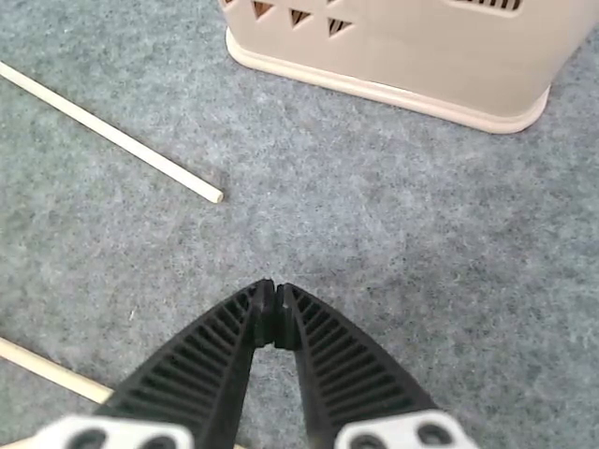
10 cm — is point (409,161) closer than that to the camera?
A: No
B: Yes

A

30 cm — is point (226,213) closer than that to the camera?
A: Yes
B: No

A

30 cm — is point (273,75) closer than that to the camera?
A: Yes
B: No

A

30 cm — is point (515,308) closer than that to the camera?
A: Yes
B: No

A

